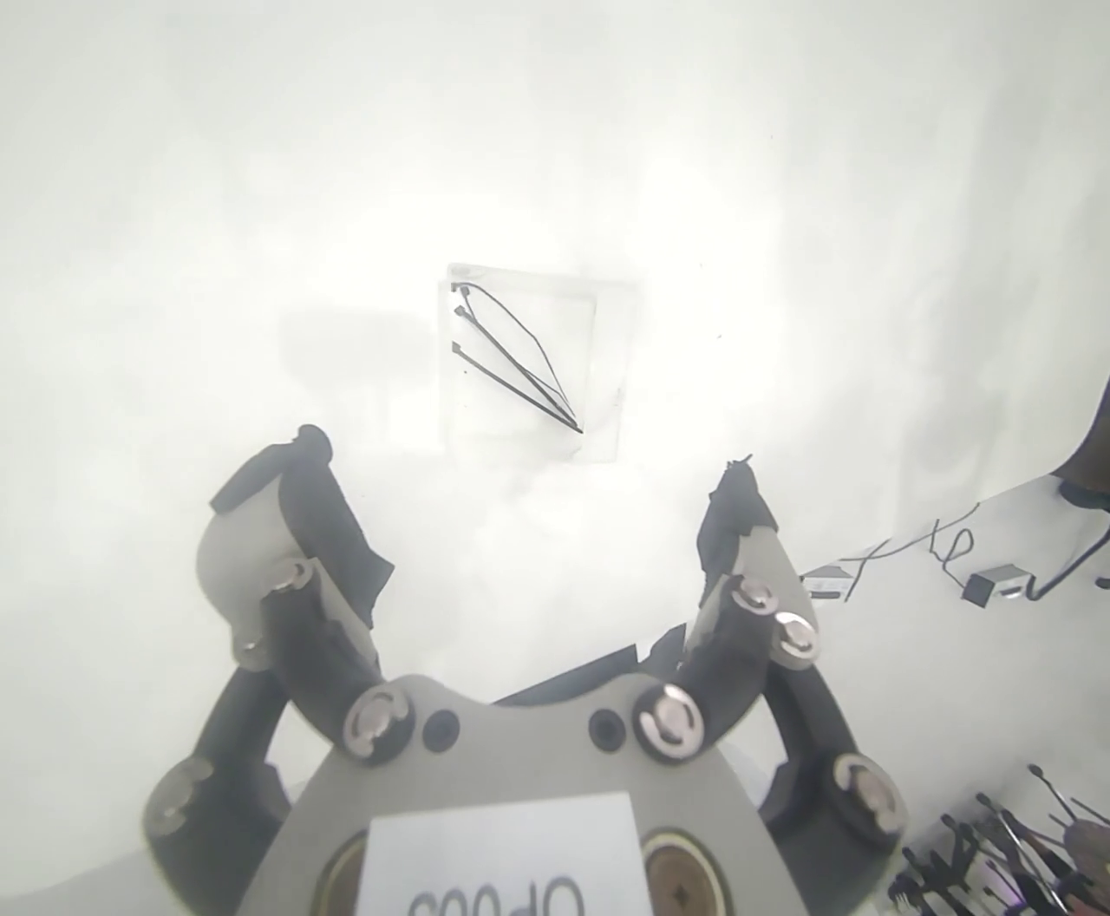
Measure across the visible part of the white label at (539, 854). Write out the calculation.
Real span ≈ 3.4 cm
Endpoints: (363, 854), (641, 854)
Span in pixels = 641 − 363 = 278 px
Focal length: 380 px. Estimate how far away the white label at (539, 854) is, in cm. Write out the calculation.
Distance from the camera = focal length × real span / span in pixels = 380 × 3.4 / 278 = 4.6 cm
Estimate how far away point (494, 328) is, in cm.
21.9
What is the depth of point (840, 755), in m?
0.068
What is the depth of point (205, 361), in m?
0.188
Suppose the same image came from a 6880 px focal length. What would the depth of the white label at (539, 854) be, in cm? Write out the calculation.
Distance from the camera = focal length × real span / span in pixels = 6880 × 3.4 / 278 = 84.1 cm
